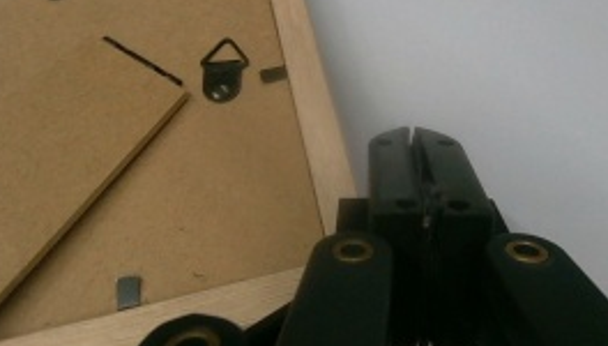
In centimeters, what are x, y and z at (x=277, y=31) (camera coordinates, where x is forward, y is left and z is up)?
(13.5, 0.7, 3.8)

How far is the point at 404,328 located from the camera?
2.94 inches

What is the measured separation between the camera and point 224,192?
0.382 ft

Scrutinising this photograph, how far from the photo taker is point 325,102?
4.84 inches

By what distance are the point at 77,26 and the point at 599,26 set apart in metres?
0.164

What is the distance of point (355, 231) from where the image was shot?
2.95 inches

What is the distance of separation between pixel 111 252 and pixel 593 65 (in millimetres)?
150

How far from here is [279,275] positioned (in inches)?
3.92

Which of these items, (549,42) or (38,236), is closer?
(38,236)

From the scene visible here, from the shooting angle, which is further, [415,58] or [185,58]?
[415,58]

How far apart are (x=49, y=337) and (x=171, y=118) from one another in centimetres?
5.3

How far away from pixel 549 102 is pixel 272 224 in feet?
0.316

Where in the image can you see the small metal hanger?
(224,70)

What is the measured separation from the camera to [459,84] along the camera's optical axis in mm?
154

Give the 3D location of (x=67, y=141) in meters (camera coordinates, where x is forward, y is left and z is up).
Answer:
(0.125, 0.055, 0.008)

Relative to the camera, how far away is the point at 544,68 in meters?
0.154

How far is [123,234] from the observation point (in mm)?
115

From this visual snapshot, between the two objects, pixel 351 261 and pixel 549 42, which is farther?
pixel 549 42
